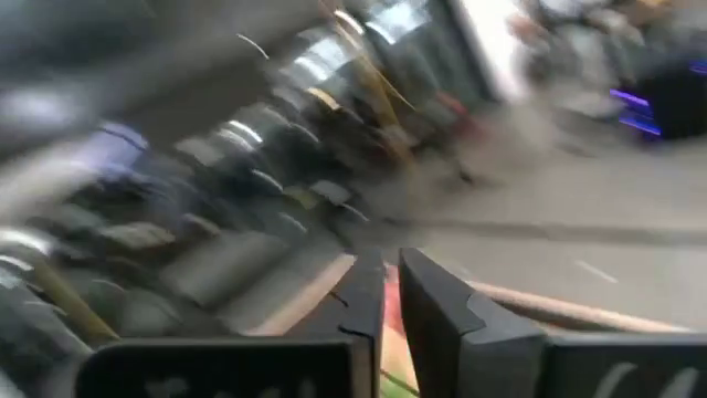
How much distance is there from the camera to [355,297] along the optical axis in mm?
71

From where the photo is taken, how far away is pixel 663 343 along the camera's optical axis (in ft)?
0.11

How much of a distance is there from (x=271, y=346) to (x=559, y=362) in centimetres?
2.9

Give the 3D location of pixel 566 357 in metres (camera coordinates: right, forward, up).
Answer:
(0.020, 0.035, -0.016)

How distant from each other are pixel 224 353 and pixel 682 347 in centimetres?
4.5

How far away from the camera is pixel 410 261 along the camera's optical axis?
92 millimetres

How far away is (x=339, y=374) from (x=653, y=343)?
0.102ft

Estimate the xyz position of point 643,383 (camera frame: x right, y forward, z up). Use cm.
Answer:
(2.9, 3.6, -1.9)

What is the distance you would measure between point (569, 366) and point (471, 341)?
0.02m

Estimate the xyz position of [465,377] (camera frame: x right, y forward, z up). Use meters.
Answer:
(0.017, 0.058, -0.029)

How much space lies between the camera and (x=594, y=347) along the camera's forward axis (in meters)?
0.04

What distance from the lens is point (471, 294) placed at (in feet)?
0.23

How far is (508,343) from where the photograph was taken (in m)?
0.05

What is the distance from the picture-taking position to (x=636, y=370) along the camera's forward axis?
0.04m

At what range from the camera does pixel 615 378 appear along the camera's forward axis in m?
0.04

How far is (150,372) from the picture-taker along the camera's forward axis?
35 millimetres
